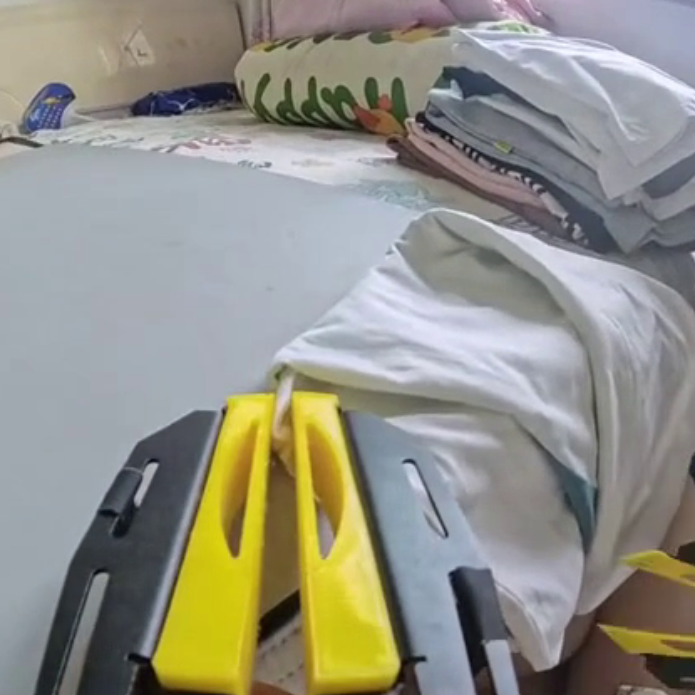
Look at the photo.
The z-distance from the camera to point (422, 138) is 144.8cm.
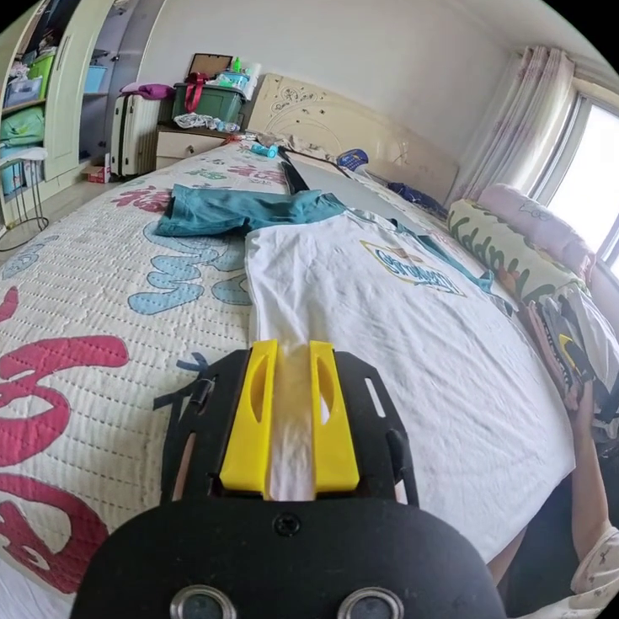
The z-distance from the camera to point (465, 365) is 47.0cm.
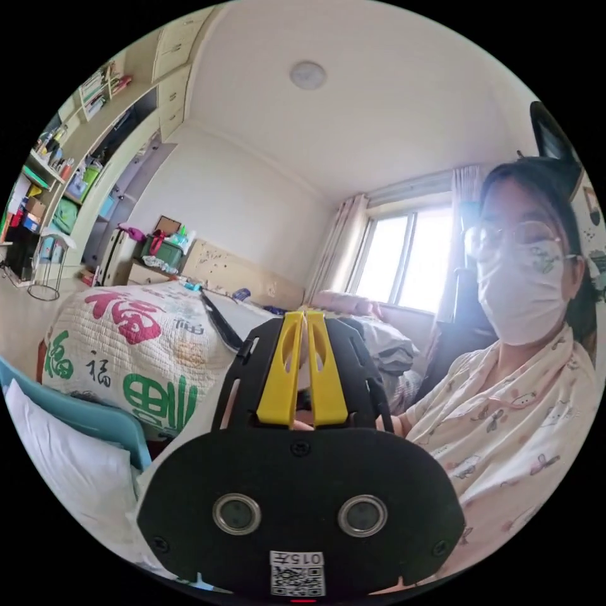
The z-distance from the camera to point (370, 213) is 543.2cm.
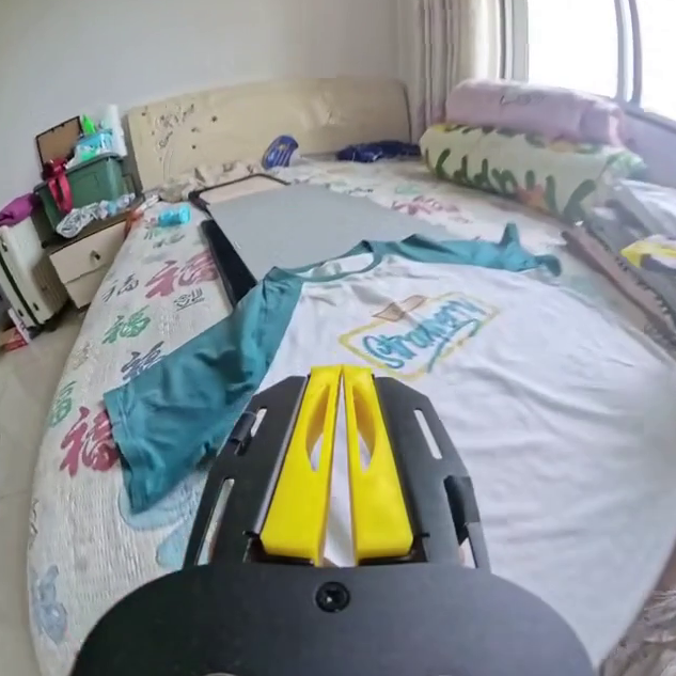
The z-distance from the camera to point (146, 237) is 181.2cm.
